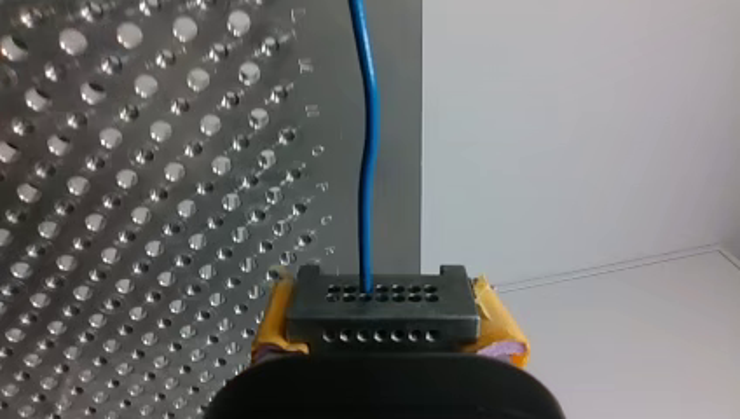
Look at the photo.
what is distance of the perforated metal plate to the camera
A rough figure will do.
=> 9 inches
